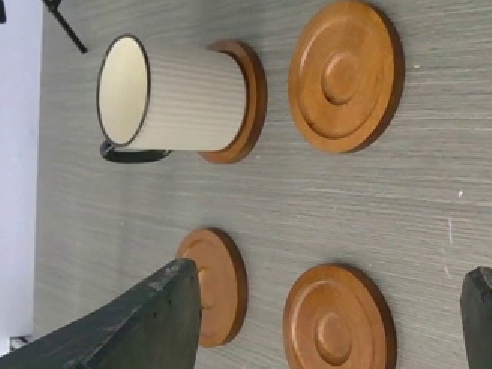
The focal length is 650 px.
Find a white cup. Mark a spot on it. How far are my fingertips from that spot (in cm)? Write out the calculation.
Where the fingertips would meet: at (330, 277), depth ≈ 14.9 cm
White cup: at (171, 86), depth ≈ 49.0 cm
Forward = object depth − fingertip depth = 49.0 − 14.9 = 34.1 cm
Right of the fingertips ≈ -12.7 cm
Down from the fingertips ≈ -10.3 cm
Total distance = √(forward² + right² + down²) = √(34.1² + (-12.7)² + (-10.3)²) = 37.8 cm
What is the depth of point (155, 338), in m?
0.11
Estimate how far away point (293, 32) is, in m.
0.52
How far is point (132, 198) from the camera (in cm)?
71.6
